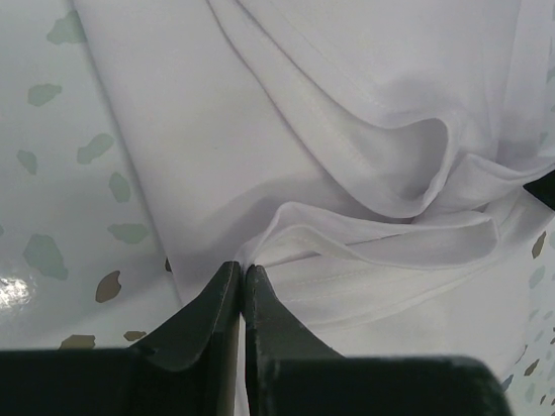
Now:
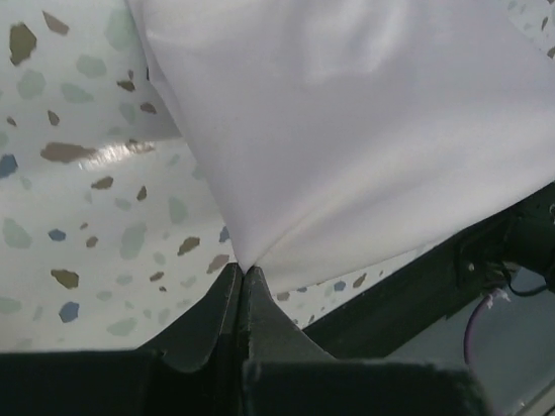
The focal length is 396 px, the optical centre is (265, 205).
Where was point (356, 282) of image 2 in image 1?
out of view
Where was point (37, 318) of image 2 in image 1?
out of view
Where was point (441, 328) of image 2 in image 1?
out of view
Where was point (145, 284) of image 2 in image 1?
out of view
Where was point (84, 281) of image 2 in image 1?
out of view
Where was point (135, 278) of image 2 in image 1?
out of view
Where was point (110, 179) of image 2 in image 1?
out of view
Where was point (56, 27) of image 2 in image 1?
out of view
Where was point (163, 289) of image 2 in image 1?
out of view
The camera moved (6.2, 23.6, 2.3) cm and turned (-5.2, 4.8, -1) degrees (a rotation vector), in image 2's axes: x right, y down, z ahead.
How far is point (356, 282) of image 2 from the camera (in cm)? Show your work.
Match in image 1: out of view, so can't triangulate
Depth by eye ≈ 39.7 cm
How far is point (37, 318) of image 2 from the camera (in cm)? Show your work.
Match in image 1: out of view, so can't triangulate
Depth by eye ≈ 25.1 cm
